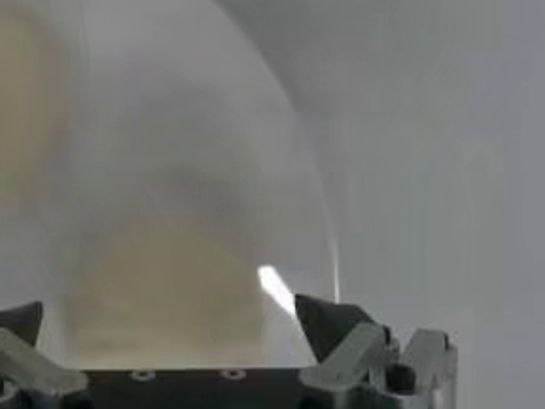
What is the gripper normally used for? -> grasping and moving objects
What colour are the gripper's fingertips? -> black or dark grey
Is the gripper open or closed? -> open
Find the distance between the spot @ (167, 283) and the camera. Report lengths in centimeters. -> 25.1 centimetres
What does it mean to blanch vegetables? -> boil briefly, then cool quickly
